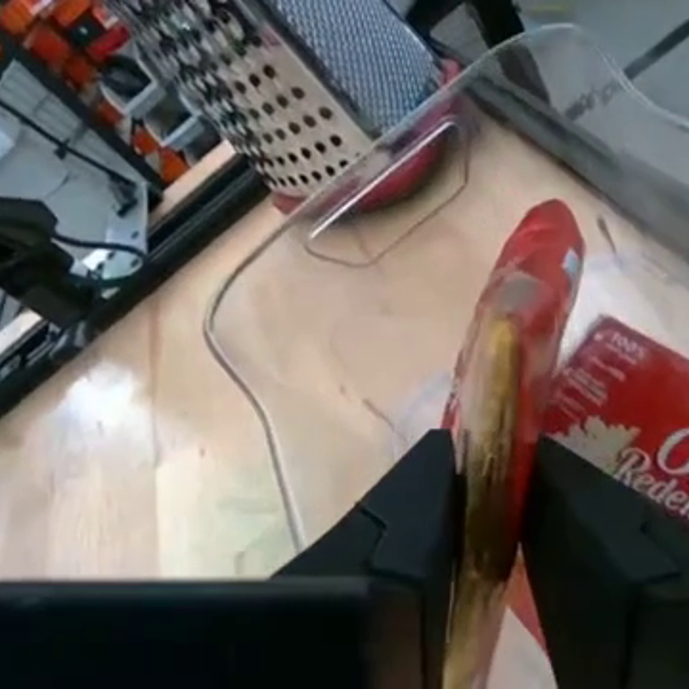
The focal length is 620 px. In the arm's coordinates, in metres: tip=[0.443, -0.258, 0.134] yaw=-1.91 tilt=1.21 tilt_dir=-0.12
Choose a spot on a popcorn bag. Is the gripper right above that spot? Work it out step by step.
Popcorn bag: at (500, 364)
Spot straight below the gripper: (659, 659)
Gap right in the image ~ 0.013 m (measured in the arm's xy plane; from this camera angle, the point appears left of the landing spot)
Gap up in the image ~ -0.004 m
Image right, in the arm's axes = (cos(yaw), sin(yaw)) = (cos(-1.91), sin(-1.91)) = (-0.333, -0.943)
Image up, in the arm's axes = (-sin(yaw), cos(yaw)) = (0.943, -0.333)
Move = gap right * image right + gap up * image up = 0.013 * (-0.333, -0.943) + (-0.004) * (0.943, -0.333) = (-0.008, -0.011) m
Goal = tip + move = (0.443, -0.258) + (-0.008, -0.011) = (0.435, -0.269) m
Distance to move = sqrt((-0.008)**2 + (-0.011)**2) = 0.014 m
Lined up (within 0.02 m)? 0.014 < 0.02, so yes
